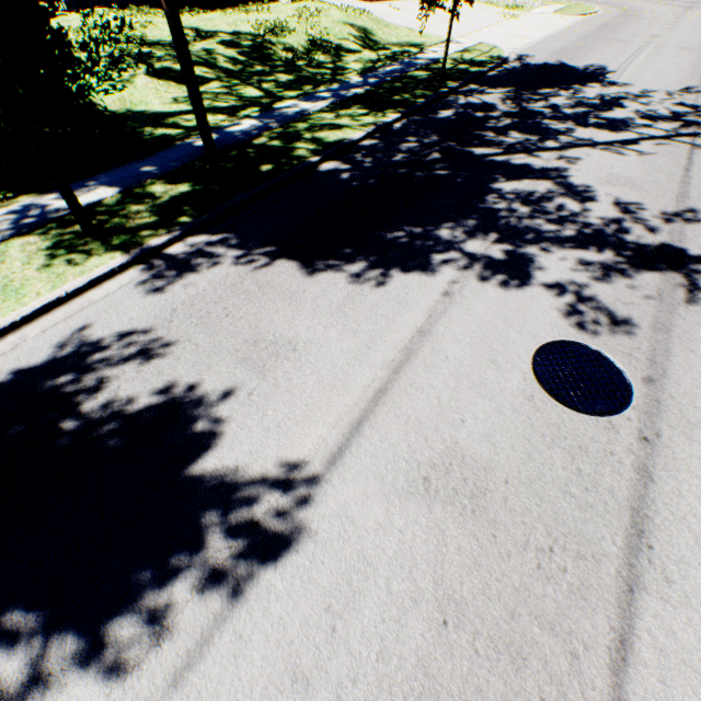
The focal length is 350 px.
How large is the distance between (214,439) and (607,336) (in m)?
5.13

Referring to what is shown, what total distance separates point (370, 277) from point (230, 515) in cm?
375

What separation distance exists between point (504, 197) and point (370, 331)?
466 cm

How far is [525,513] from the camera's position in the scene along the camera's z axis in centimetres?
331

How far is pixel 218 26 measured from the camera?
14.6m

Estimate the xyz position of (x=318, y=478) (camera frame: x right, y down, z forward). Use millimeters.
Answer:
(-322, 1272, 3494)

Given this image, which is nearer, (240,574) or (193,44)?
(240,574)

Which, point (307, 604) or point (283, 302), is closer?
point (307, 604)

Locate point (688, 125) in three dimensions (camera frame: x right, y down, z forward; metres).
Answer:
(9.41, -6.27, 9.76)

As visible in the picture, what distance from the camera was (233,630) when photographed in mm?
2736

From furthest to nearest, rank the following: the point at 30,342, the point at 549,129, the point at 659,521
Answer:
the point at 549,129
the point at 30,342
the point at 659,521

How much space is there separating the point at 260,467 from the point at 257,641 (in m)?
1.38

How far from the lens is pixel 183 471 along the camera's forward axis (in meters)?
3.52

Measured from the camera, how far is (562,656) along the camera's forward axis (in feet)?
8.73

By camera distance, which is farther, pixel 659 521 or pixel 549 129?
pixel 549 129

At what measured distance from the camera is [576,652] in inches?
105

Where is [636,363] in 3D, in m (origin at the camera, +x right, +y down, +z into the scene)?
(3.62, 0.16, 4.43)

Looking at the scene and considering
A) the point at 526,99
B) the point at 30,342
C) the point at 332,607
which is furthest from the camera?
the point at 526,99

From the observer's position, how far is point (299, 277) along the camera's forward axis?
215 inches

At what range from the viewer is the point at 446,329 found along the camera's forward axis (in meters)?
4.78

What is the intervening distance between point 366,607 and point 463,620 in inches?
30.6

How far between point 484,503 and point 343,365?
7.02 ft

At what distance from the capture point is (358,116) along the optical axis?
975 cm
